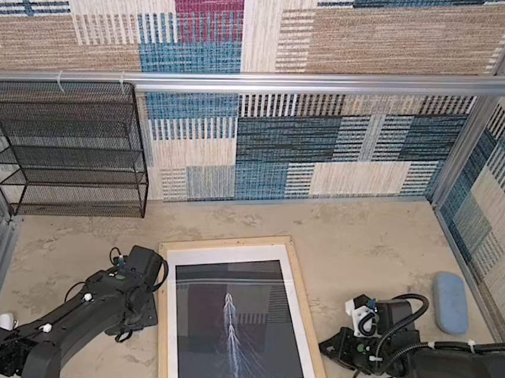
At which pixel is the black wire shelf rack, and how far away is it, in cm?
(54, 148), 112.8 cm
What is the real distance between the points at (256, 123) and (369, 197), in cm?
42.0
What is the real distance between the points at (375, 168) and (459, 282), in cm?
36.1
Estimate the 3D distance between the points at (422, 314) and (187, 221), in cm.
64.1
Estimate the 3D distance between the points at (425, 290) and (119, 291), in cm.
75.3
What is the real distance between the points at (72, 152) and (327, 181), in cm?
68.2
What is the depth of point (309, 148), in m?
1.152
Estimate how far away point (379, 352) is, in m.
0.756
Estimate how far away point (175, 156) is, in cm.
116.3
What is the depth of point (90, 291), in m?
0.640
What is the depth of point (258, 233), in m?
1.169
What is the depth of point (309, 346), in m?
0.948
